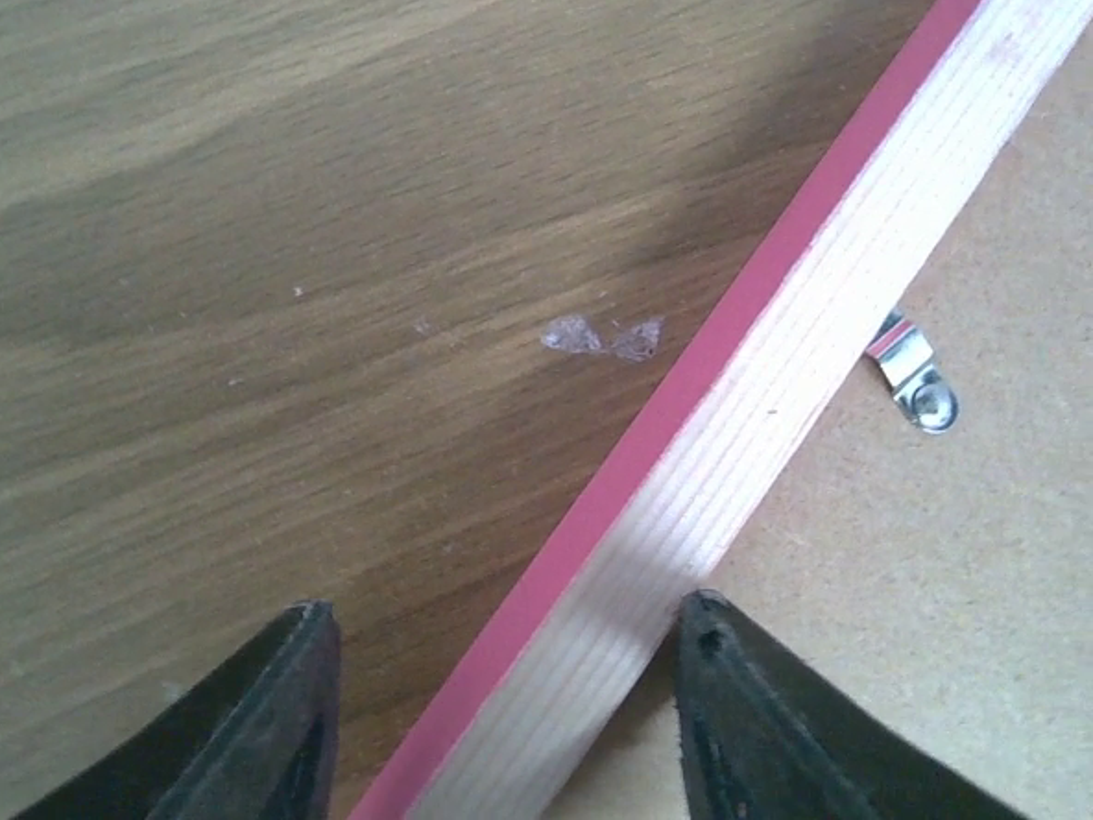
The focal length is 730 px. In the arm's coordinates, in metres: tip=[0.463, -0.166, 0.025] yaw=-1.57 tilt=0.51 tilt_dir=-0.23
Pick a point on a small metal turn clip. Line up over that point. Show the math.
Small metal turn clip: at (901, 349)
Going straight down, the gripper lands at: (505, 644)
Offset right in the picture: about 0.060 m
Offset up in the picture: about 0.039 m
Picture right, in the arm's axes = (cos(yaw), sin(yaw)) = (cos(-1.57), sin(-1.57)) = (0.001, -1.000)
Picture up, in the arm's axes = (-sin(yaw), cos(yaw)) = (1.000, 0.001)
Move = offset right * picture right + offset up * picture up = 0.060 * (0.001, -1.000) + 0.039 * (1.000, 0.001) = (0.039, -0.060) m
New position = tip + move = (0.463, -0.166) + (0.039, -0.060) = (0.502, -0.226) m
Distance to move = sqrt(0.039^2 + (-0.060)^2) = 0.072 m
Lined up already (within 0.02 m)? 0.072 >= 0.02, so no
